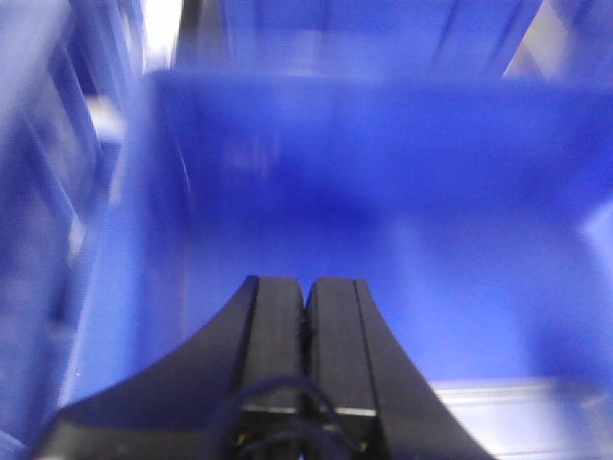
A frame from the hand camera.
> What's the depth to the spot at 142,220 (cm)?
26.4 centimeters
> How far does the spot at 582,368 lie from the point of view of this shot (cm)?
38.9 centimeters
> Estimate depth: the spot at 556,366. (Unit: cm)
38.9 centimeters
